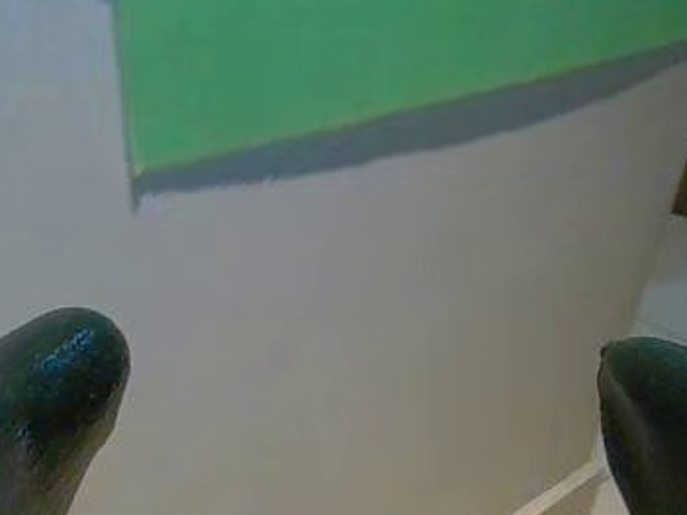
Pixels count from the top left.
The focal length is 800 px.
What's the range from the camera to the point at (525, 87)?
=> Maybe 0.551 metres.
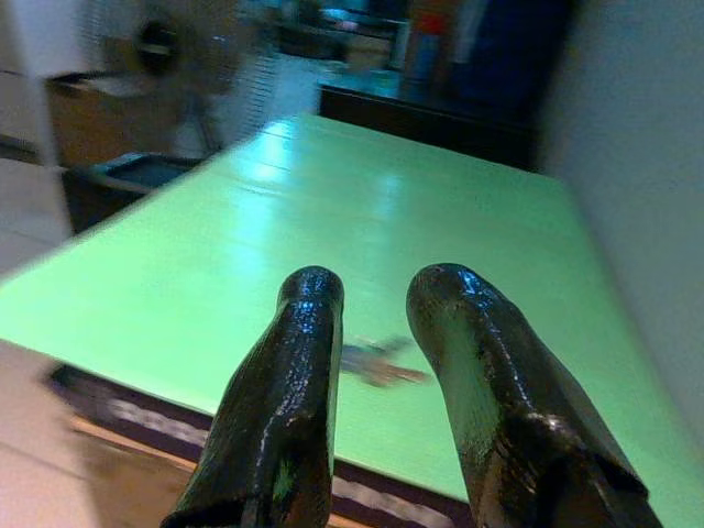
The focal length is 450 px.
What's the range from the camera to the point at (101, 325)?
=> Maybe 0.287 metres.
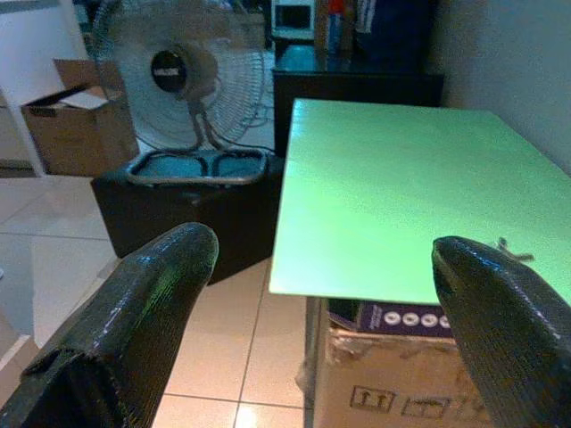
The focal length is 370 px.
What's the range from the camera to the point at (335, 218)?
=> Maybe 0.459 metres.
